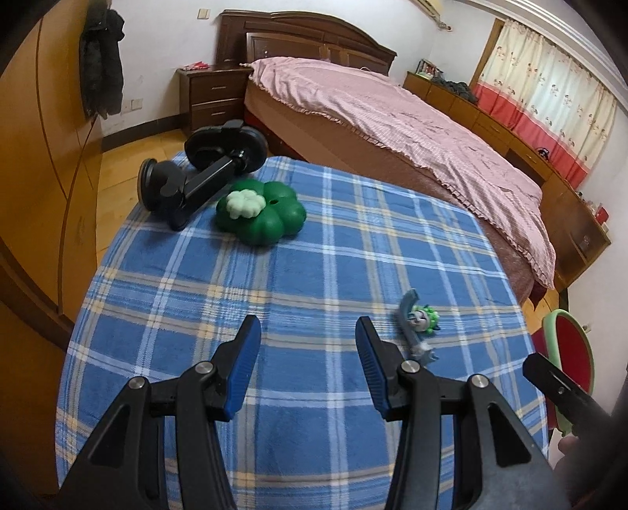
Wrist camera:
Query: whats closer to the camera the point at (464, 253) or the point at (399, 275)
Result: Should be the point at (399, 275).
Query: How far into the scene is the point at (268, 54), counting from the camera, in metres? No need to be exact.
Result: Depth: 1.3 metres.
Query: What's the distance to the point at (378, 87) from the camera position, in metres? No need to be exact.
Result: It's 1.6 metres away.
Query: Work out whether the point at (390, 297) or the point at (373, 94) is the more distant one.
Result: It would be the point at (373, 94).
